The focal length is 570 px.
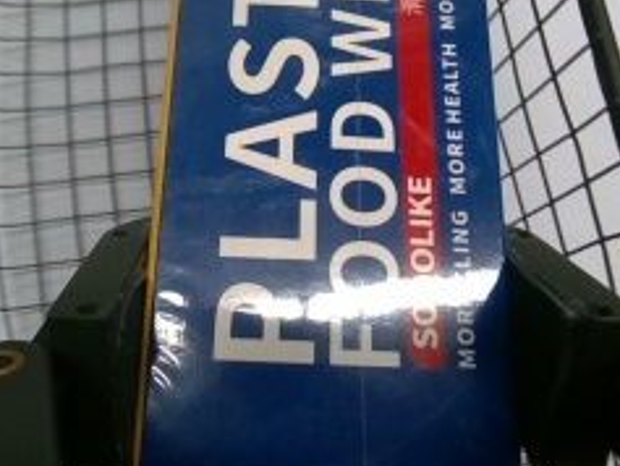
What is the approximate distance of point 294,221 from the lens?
0.087m

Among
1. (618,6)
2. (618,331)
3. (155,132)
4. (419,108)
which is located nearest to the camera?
(618,331)

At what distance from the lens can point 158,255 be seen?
85 millimetres

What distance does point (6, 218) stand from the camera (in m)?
0.187

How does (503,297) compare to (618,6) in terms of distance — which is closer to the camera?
(503,297)

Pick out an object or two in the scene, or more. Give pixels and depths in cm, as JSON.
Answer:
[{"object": "box", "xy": [330, 263], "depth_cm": 8.6}]

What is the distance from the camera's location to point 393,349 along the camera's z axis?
0.270 feet

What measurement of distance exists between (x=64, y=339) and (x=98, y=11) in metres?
0.174

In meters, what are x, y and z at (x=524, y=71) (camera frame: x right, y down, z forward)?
(0.078, -0.059, 0.218)

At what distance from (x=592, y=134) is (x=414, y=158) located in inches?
5.94

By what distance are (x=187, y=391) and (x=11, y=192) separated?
145mm

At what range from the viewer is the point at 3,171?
19.0 cm

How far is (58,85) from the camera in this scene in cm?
20.0

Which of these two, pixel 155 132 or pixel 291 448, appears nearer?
pixel 291 448

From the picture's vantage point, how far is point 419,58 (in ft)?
0.317

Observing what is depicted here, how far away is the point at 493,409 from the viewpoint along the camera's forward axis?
81 mm

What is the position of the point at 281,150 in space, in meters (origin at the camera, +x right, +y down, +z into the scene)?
(-0.005, -0.013, 0.090)

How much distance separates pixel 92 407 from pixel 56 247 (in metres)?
0.131
